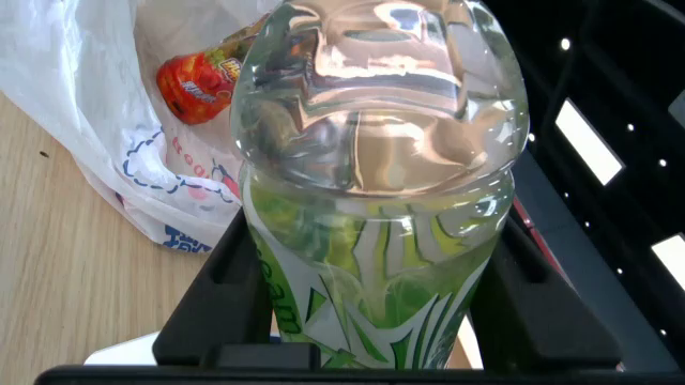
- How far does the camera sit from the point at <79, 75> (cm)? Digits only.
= 19.3
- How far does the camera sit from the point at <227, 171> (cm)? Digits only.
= 39.6
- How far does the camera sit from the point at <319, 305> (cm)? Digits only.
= 8.2
